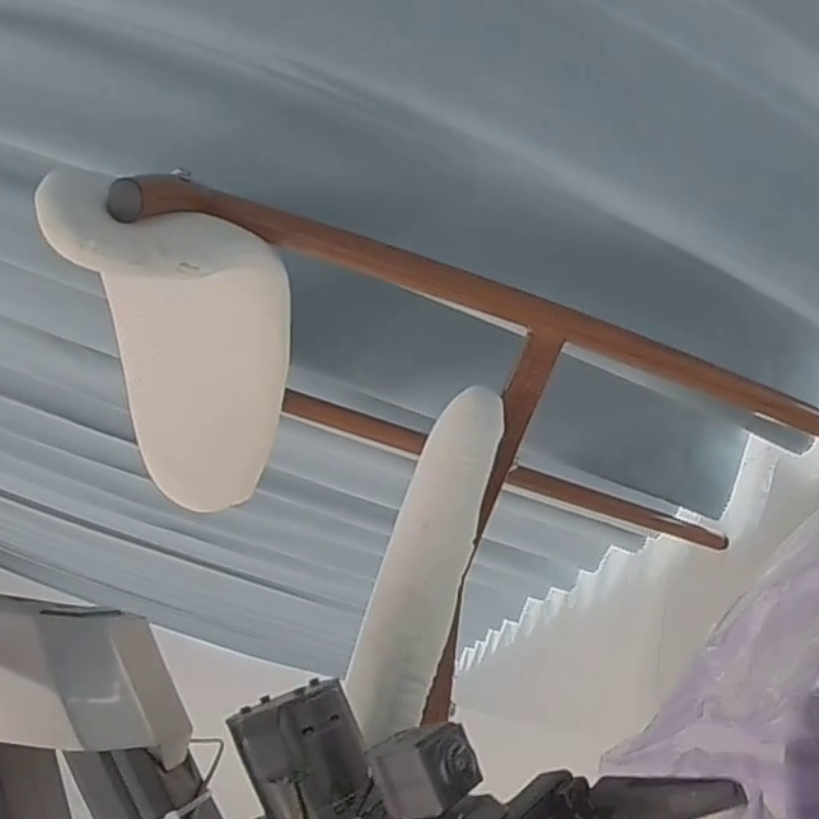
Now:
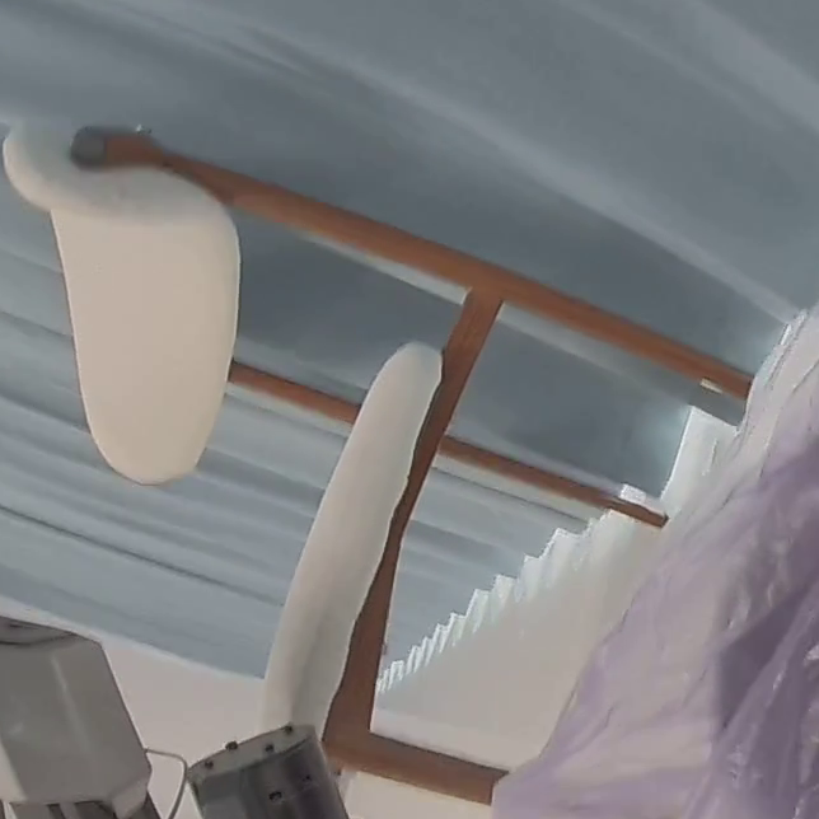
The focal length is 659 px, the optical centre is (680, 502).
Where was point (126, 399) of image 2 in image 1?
[181, 434]
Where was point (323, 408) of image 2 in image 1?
[384, 438]
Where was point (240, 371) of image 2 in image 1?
[296, 402]
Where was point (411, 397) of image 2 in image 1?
[478, 438]
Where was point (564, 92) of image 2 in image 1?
[623, 119]
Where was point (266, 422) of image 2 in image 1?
[324, 444]
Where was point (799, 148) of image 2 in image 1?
out of view
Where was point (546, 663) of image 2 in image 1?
[604, 679]
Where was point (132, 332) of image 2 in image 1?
[185, 369]
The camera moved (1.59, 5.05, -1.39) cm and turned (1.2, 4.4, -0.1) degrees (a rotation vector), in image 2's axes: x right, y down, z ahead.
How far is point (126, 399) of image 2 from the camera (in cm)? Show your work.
Match in image 1: (181, 434)
Lens distortion: too large to triangulate
Depth by eye: about 59.2 cm
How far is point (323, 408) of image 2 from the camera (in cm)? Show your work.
Match in image 1: (384, 438)
Lens distortion: too large to triangulate
Depth by eye: about 73.4 cm
